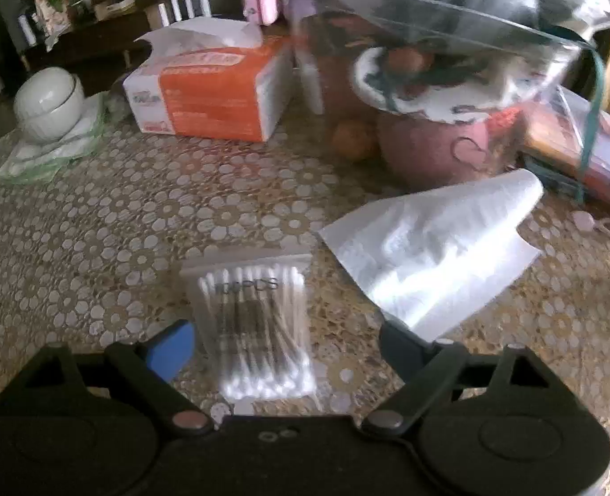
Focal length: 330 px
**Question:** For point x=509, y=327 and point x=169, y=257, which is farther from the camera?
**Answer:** Point x=169, y=257, by depth.

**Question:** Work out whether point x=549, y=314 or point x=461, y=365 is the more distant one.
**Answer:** point x=549, y=314

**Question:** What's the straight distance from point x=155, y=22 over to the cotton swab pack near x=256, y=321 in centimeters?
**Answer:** I get 173.5 centimetres.

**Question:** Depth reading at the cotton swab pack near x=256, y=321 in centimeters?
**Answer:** I'd estimate 15.6 centimetres.

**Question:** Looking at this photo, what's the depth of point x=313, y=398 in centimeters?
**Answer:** Depth: 16.1 centimetres.

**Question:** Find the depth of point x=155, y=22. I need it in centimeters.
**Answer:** Close to 124.1 centimetres.

